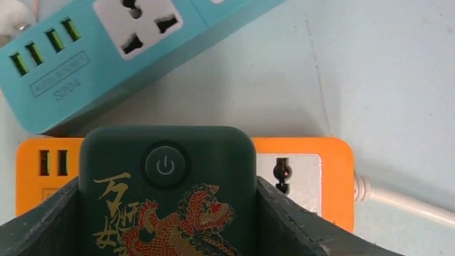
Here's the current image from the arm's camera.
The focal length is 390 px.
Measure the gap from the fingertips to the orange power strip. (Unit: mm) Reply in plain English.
Looks like 65 mm.
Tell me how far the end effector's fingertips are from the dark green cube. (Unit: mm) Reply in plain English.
It's 41 mm.
